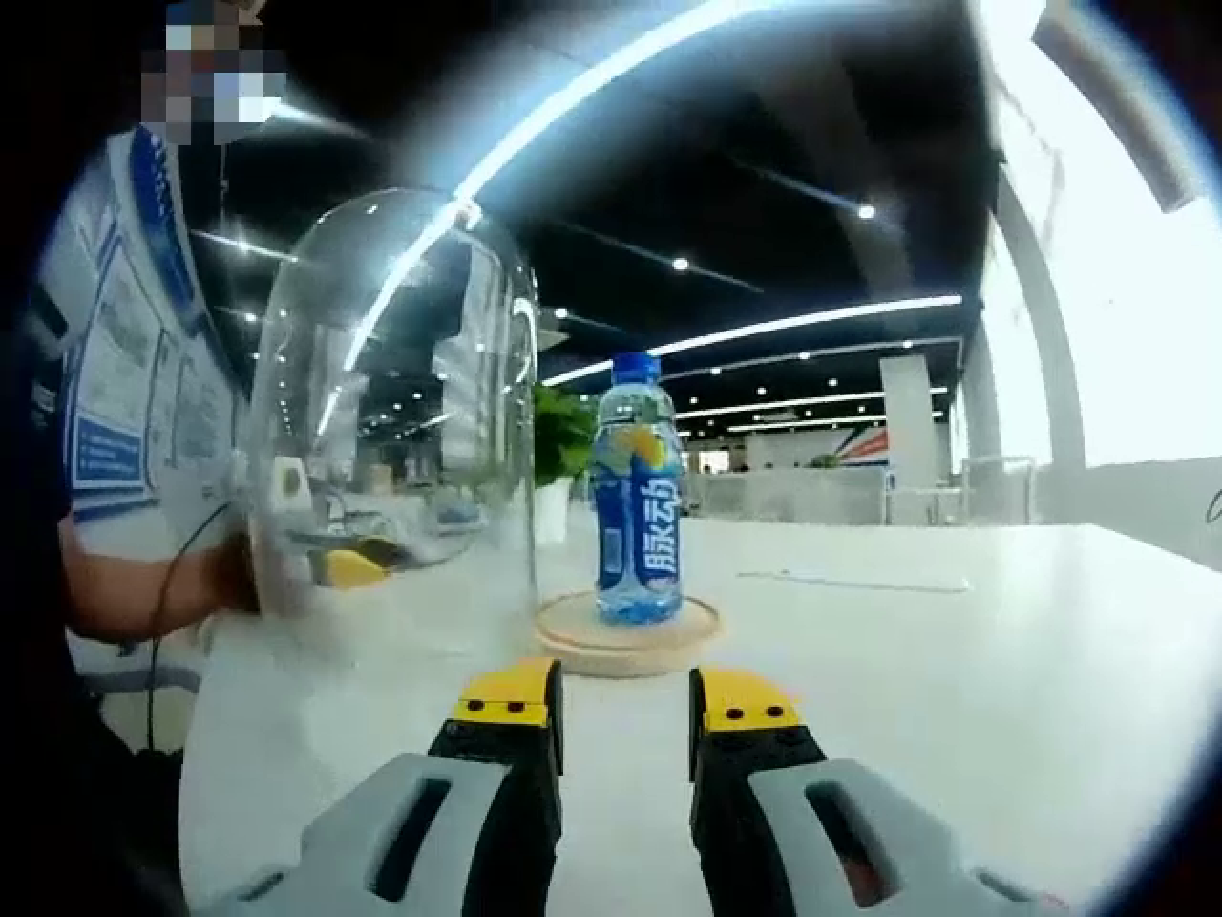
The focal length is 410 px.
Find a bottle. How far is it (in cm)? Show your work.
Position in the image: (638, 457)
Opposite edges: (594, 489), (678, 489)
Size in the image = 678 − 594 = 84 px
Physical size ≈ 6.2 cm
Depth = focal length × physical size ÷ size in the image = 410 × 6.2 ÷ 84 = 30.3 cm
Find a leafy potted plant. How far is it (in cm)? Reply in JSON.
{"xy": [562, 419], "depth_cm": 68.4}
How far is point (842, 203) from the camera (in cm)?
215.7
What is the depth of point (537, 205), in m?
2.441
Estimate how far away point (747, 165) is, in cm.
200.5
